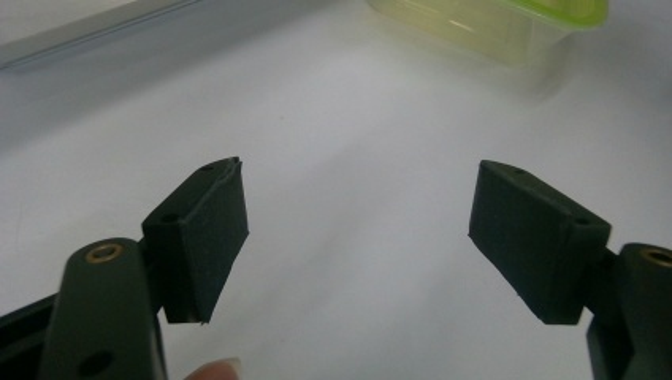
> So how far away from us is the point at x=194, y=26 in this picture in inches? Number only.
8.1
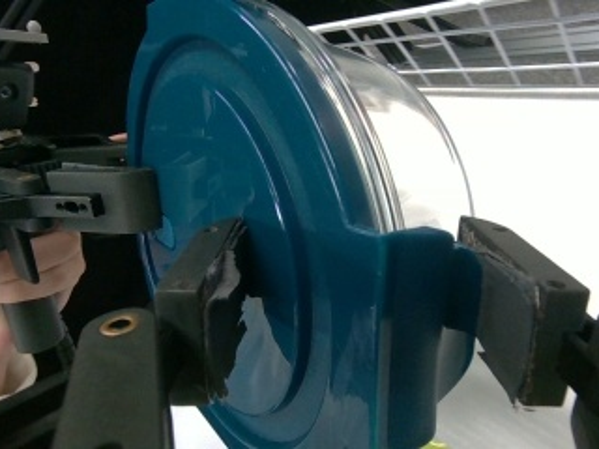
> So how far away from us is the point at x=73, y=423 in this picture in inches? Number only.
2.0
